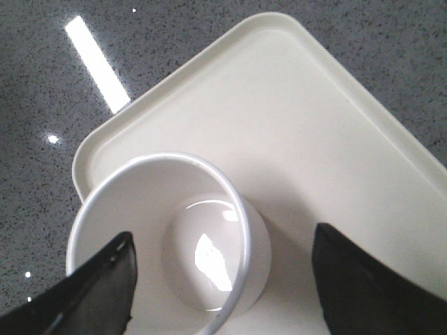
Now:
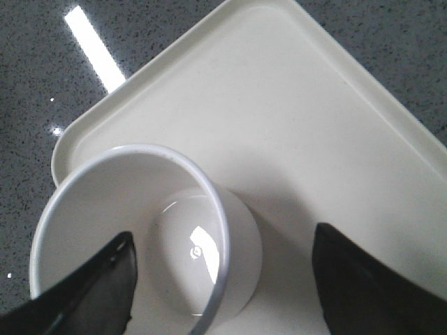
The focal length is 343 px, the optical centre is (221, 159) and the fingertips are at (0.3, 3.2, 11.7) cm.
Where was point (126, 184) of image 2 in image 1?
[150, 188]
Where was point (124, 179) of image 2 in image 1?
[149, 183]
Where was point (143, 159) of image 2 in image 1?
[170, 165]
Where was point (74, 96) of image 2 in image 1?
[93, 107]
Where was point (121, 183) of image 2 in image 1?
[146, 187]
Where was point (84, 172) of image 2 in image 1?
[116, 177]
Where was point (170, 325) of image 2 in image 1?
[184, 320]
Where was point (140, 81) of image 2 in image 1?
[157, 94]
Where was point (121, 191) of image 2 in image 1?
[144, 195]
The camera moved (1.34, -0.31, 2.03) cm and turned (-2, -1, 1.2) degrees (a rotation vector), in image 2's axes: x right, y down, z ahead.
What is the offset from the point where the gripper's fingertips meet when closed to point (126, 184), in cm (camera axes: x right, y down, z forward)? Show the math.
In image 1: (150, 188)
Lens distortion: small
Without the rotation = (150, 188) rotated by (2, 1, -1.2) degrees = (157, 177)
Disparity in x = 157 − 126 = 31 px
Pixels from centre = 157 − 221 = -64 px
Depth = (focal length × move right − pixels from centre × move ahead) ÷ disparity = (343 × 1.34 − (-64) × 2.03) ÷ 31 = (459.62 − (-129.92)) ÷ 31 = 589.54 ÷ 31 = 19.0 cm
Right of the camera = (x − centre x) × depth ÷ focal length = (126 − 221) × 19.0 ÷ 343 = -5.3 cm
Down from the camera = (y − centre y) × depth ÷ focal length = (184 − 159) × 19.0 ÷ 343 = 1.4 cm
Offset = (right, down, depth) − fingertips = (-5.3, 1.4, 19.0) − (0.3, 3.2, 11.7) = (-5.6, -1.8, 7.3) cm
Between the fingers? no
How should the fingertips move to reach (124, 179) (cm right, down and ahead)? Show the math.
In image 1: (149, 183)
Lens distortion: small
Without the rotation = (149, 183) rotated by (2, 1, -1.2) degrees = (156, 172)
Disparity in x = 156 − 124 = 32 px
Pixels from centre = 156 − 221 = -65 px
Depth = (focal length × move right − pixels from centre × move ahead) ÷ disparity = (343 × 1.34 − (-65) × 2.03) ÷ 32 = (459.62 − (-131.95)) ÷ 32 = 591.57 ÷ 32 = 18.5 cm
Right of the camera = (x − centre x) × depth ÷ focal length = (124 − 221) × 18.5 ÷ 343 = -5.2 cm
Down from the camera = (y − centre y) × depth ÷ focal length = (179 − 159) × 18.5 ÷ 343 = 1.1 cm
Offset = (right, down, depth) − fingertips = (-5.2, 1.1, 18.5) − (0.3, 3.2, 11.7) = (-5.5, -2.1, 6.8) cm
Between the fingers? no
